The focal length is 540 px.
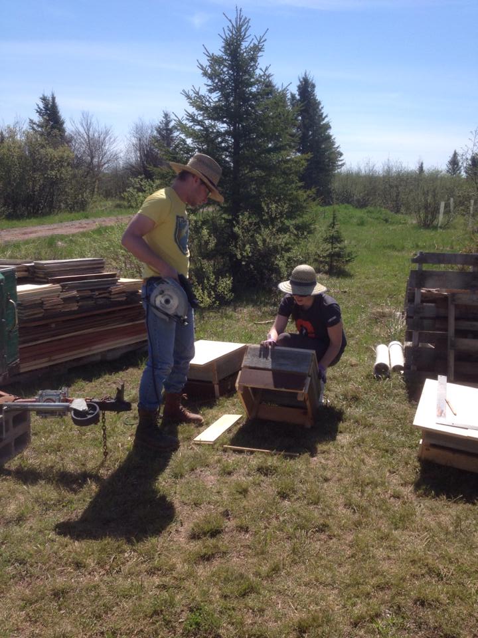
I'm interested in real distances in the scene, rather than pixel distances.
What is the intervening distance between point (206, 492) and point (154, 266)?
1545 millimetres

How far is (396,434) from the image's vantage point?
14.0ft

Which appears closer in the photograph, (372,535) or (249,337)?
(372,535)

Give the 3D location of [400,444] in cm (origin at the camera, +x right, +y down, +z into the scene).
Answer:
(123, 96, 408)

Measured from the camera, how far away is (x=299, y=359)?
13.6ft

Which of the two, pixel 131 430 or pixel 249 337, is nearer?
pixel 131 430

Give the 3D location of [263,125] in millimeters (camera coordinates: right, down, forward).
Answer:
(455, -3521, 9781)

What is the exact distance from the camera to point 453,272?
17.3ft

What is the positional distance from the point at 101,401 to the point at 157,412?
52 centimetres

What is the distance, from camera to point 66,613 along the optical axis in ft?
8.05

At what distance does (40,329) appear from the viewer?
17.7 ft

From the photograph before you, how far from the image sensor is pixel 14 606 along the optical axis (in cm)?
248

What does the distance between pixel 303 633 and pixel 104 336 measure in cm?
421

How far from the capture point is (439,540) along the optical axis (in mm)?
2938

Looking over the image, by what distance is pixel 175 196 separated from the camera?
3.88 meters

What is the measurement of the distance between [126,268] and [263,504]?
23.2 ft

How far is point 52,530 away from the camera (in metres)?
3.07

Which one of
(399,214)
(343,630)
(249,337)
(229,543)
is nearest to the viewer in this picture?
(343,630)

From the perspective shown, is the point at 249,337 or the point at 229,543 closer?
the point at 229,543

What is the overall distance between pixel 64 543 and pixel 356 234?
17349 millimetres

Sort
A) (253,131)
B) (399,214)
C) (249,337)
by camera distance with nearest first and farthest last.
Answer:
(249,337), (253,131), (399,214)

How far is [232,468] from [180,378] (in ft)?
3.04

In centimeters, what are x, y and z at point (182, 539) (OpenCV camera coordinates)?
(-31, 123, 299)
